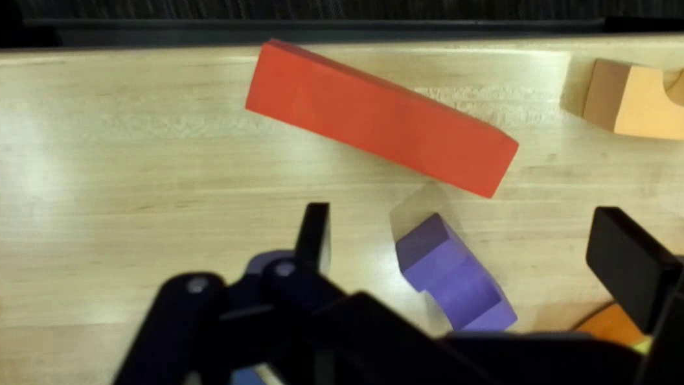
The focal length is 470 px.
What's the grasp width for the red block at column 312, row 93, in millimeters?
39 mm wide.

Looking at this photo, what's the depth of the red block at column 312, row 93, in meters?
Maybe 0.249 m.

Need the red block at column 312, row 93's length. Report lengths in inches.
It comes to about 5.8 in.

